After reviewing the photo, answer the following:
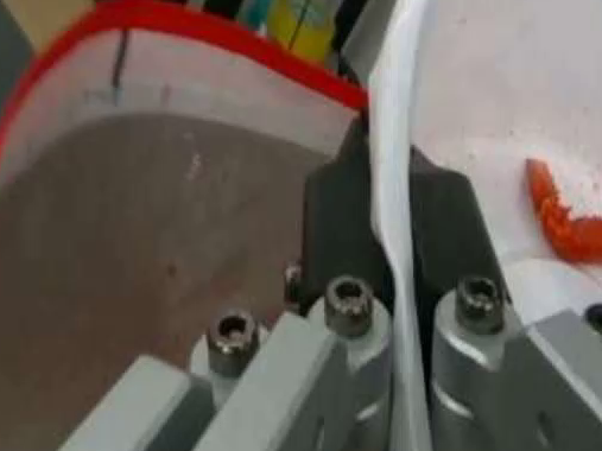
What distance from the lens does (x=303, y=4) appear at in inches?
40.75

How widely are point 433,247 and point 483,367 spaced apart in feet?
0.07

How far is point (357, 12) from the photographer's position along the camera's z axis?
4.491 ft

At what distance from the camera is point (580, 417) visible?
7.0 centimetres

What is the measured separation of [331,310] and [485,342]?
0.078 ft

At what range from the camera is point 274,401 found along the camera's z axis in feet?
0.24

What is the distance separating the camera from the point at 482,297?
93 millimetres

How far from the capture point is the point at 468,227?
0.11 meters

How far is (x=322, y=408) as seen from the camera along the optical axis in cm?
7.9

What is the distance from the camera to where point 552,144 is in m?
0.22

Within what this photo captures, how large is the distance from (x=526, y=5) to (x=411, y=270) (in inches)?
4.77

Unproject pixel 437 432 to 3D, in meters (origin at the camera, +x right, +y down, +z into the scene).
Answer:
(0.022, 0.025, 0.095)

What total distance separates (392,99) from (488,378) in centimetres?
4.8

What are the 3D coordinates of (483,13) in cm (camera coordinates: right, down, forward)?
(6.1, -5.3, 18.5)

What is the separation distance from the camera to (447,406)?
0.09m

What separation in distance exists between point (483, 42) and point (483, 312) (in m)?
0.12

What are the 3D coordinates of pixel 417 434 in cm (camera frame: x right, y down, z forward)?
(1.9, 2.6, 9.8)
